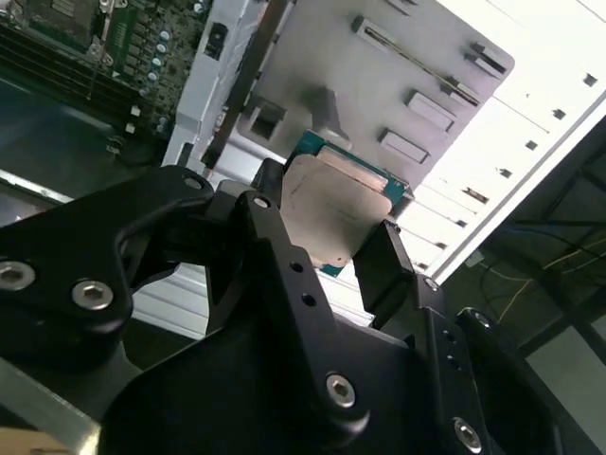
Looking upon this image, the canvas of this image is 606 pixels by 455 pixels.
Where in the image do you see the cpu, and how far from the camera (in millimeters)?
(332, 213), 149 millimeters

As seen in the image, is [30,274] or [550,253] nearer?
[30,274]

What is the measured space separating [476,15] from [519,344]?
1.856 meters

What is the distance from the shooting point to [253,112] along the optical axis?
367 millimetres

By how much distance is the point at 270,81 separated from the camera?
38.4cm

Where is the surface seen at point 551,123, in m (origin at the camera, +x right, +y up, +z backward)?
(0.276, 0.111, -0.409)

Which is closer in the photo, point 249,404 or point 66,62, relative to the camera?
point 249,404

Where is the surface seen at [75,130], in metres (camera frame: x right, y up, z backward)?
(-0.224, 0.093, -0.367)

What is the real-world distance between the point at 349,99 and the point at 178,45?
0.177m

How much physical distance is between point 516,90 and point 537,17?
0.068 m

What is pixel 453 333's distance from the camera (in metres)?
0.097

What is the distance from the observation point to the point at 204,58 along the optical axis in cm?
22.2

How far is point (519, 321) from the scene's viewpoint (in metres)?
1.699

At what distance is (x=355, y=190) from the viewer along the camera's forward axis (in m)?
0.143

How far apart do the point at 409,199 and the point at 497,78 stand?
0.474 feet

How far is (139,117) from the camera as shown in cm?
38.2

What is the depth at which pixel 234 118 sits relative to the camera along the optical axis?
1.291 feet

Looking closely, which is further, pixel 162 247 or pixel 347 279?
pixel 347 279
